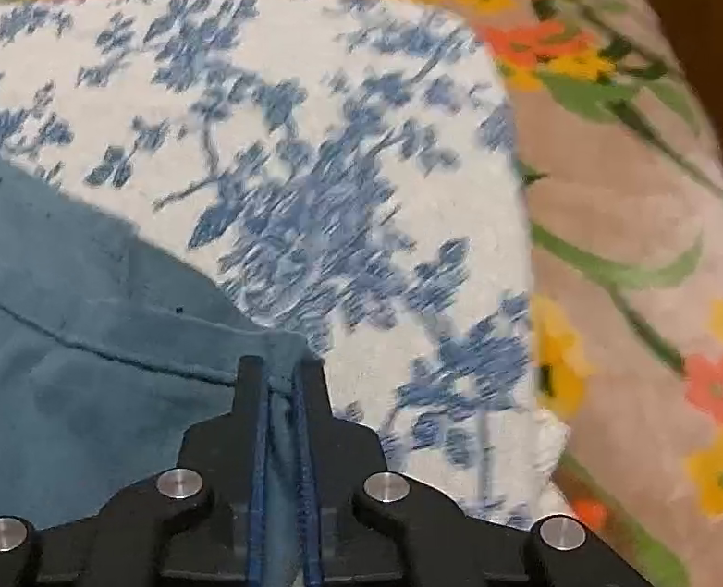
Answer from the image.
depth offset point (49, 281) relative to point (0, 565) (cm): 8.8
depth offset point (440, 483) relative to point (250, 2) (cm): -10.2
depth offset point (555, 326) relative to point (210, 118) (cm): 27.3
